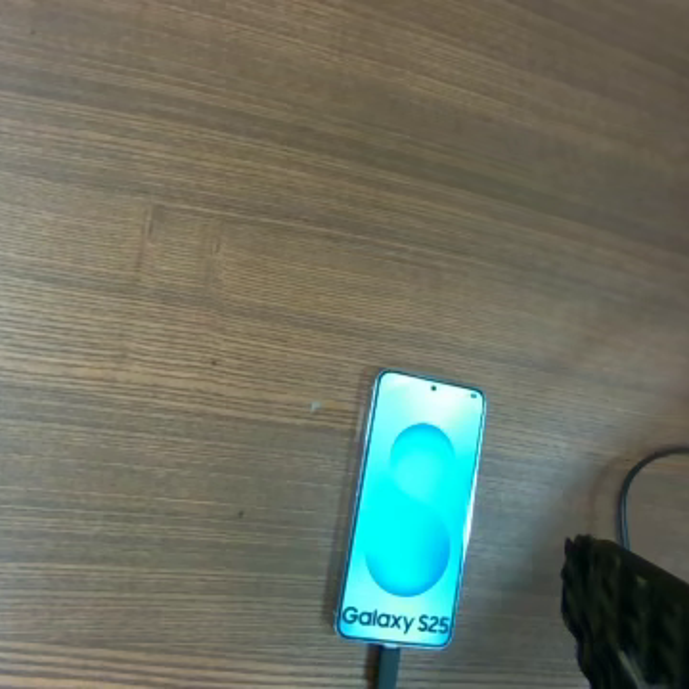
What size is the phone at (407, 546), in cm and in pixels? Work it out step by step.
Physical size: about 14.5 cm
Endpoints: (392, 644), (433, 379)
Apparent size = sqrt((433 - 392)^2 + (644 - 379)^2) = 268 px
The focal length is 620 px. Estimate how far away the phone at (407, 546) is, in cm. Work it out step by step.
Distance = focal length * physical size / apparent size = 620 * 14.5 / 268 = 33.5 cm
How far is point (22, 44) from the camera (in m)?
0.314
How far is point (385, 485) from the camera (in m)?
0.341
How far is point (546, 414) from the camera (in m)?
0.383
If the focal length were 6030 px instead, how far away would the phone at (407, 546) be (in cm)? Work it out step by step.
Distance = focal length * physical size / apparent size = 6030 * 14.5 / 268 = 326.2 cm
